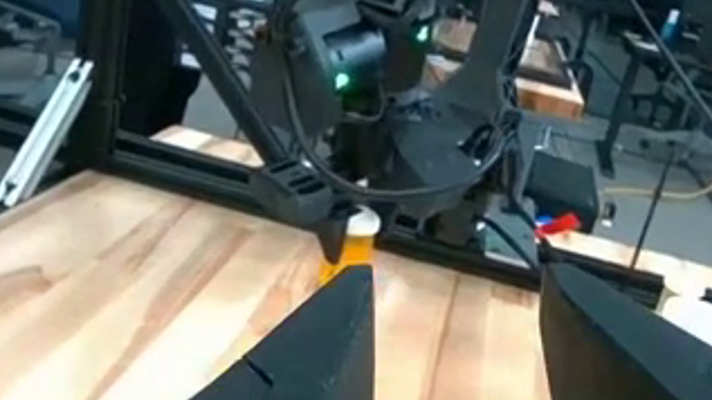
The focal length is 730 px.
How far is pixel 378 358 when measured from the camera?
0.525 m

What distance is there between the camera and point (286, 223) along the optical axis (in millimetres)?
699

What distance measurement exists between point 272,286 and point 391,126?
0.166 meters

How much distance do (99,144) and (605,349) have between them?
27.30 inches

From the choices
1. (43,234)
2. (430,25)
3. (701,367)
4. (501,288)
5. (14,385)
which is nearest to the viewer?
(701,367)

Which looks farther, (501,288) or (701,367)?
(501,288)

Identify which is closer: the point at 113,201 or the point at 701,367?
the point at 701,367

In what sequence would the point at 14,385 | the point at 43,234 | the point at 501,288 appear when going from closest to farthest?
the point at 14,385
the point at 43,234
the point at 501,288

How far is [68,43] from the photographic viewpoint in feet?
9.963

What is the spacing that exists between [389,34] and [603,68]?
4101mm

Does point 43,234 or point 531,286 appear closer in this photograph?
point 43,234

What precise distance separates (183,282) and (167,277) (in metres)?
0.013

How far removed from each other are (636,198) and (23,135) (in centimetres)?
327.1

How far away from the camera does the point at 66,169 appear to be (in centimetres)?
71.7

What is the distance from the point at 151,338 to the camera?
0.495m

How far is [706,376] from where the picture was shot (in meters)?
0.071

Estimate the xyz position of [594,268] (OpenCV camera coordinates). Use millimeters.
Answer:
(227, 65, 688)

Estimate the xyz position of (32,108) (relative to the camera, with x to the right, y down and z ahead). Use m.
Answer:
(-0.331, -0.094, 0.772)

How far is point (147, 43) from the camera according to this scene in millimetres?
732

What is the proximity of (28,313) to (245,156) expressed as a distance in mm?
346

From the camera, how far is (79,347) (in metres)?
0.473

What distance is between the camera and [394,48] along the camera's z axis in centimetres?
46.8

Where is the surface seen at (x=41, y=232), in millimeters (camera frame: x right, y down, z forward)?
(-248, 25, 598)
